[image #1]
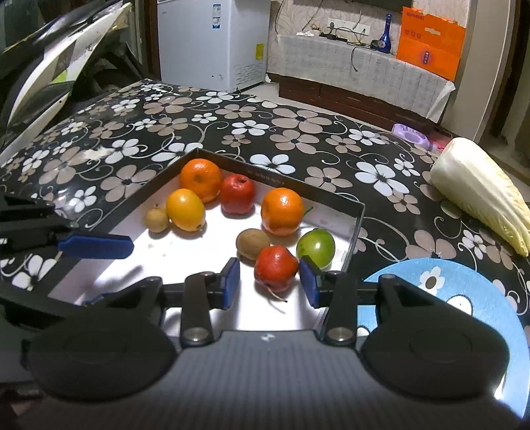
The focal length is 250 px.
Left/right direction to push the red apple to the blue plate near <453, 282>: right.
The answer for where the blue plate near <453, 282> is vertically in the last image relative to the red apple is down.
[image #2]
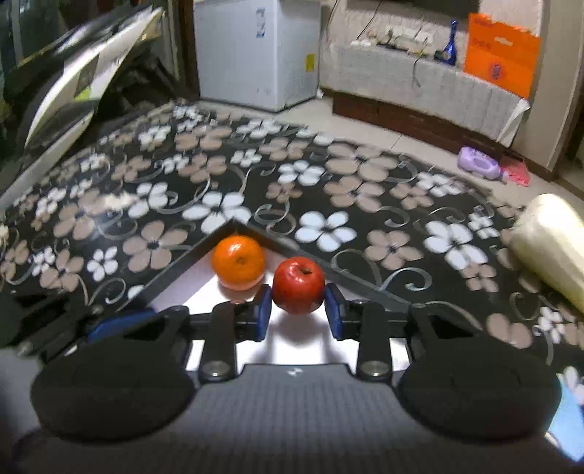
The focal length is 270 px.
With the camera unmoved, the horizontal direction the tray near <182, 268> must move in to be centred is right.
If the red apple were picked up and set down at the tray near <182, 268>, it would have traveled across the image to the left.
